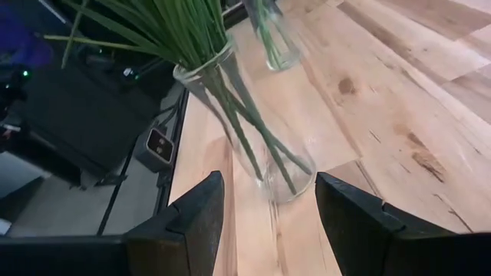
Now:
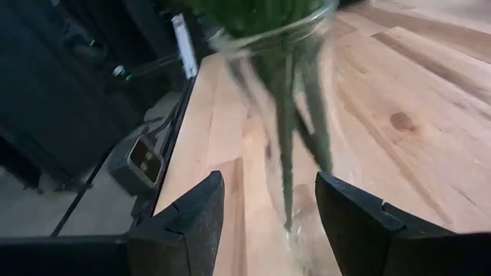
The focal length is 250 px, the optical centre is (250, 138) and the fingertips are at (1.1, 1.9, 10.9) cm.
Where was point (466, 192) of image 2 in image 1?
[378, 136]
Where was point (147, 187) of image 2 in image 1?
[165, 163]
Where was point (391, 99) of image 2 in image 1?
[342, 67]
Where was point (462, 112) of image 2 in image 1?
[390, 72]
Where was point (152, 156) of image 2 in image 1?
[164, 141]
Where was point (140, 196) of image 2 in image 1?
[161, 172]
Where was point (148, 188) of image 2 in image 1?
[165, 164]
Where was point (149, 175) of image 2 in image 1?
[164, 156]
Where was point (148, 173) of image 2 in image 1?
[163, 155]
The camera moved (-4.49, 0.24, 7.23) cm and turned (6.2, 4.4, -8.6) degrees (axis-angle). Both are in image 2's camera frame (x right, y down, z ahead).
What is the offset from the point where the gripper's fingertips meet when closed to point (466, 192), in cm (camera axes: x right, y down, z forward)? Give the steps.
Same point in image 1: (378, 136)
Lens distortion: small
Without the rotation = (378, 136) rotated by (-6.2, -4.4, 8.6) degrees = (353, 180)
Disparity in x = 353 - 466 = -113 px
Pixels from centre = 353 - 250 = 103 px
Depth = (focal length * move right - pixels from centre * move ahead) / disparity = (250 * (-4.49) - 103 * 7.23) / (-113) = (-1122.5 - 744.69) / (-113) = -1867.19 / (-113) = 16.5 cm
Right of the camera ~ 14.5 cm
Down from the camera ~ 3.7 cm
Offset = (right, down, depth) - fingertips = (14.5, 3.7, 16.5) - (1.1, 1.9, 10.9) = (13.4, 1.8, 5.6) cm
Would the fingertips close on that exact spot? no
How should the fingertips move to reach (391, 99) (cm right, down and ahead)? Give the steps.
Same point in image 1: (342, 67)
Lens distortion: small
Without the rotation = (342, 67) rotated by (-6.2, -4.4, 8.6) degrees = (326, 109)
Disparity in x = 326 - 391 = -65 px
Pixels from centre = 326 - 250 = 76 px
Depth = (focal length * move right - pixels from centre * move ahead) / disparity = (250 * (-4.49) - 76 * 7.23) / (-65) = (-1122.5 - 549.48) / (-65) = -1671.98 / (-65) = 25.7 cm
Right of the camera ~ 14.7 cm
Down from the camera ~ -4.0 cm
Offset = (right, down, depth) - fingertips = (14.7, -4.0, 25.7) - (1.1, 1.9, 10.9) = (13.6, -5.9, 14.8) cm
Would the fingertips close on that exact spot? no
